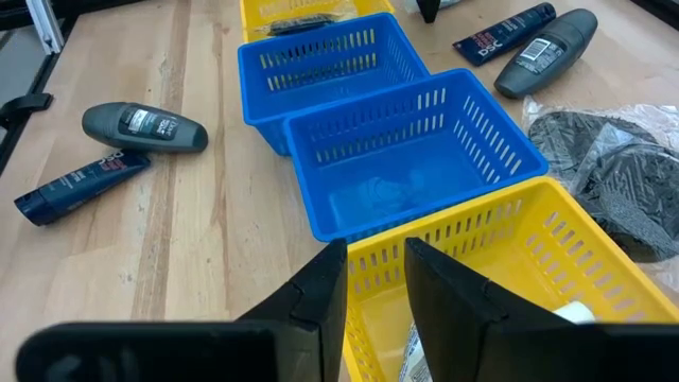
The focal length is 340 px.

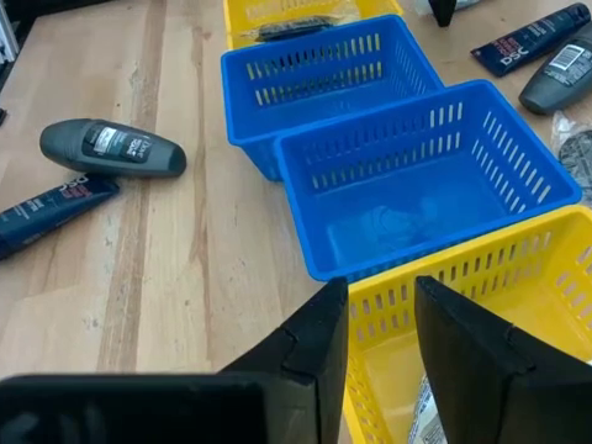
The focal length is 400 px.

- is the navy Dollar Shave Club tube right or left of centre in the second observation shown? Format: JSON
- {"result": "left"}
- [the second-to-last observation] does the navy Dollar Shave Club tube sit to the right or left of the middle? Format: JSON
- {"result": "left"}
